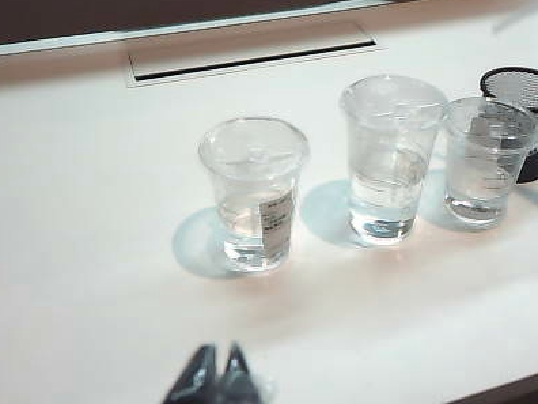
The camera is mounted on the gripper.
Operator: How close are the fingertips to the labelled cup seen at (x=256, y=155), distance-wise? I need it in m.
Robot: 0.430 metres away.
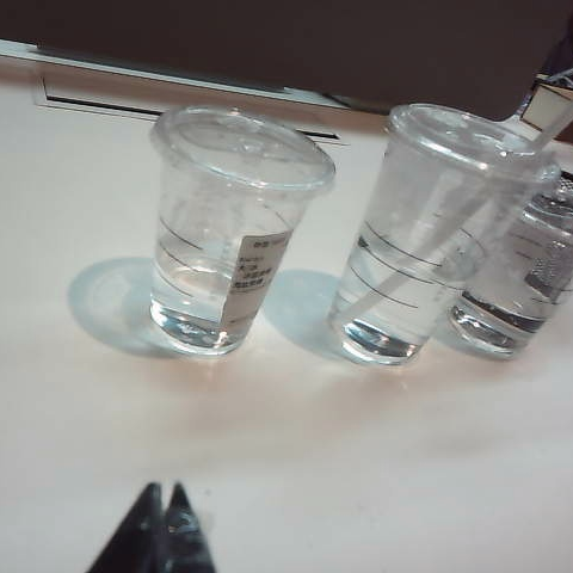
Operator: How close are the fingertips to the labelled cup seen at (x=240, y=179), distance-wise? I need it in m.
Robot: 0.178 metres away.
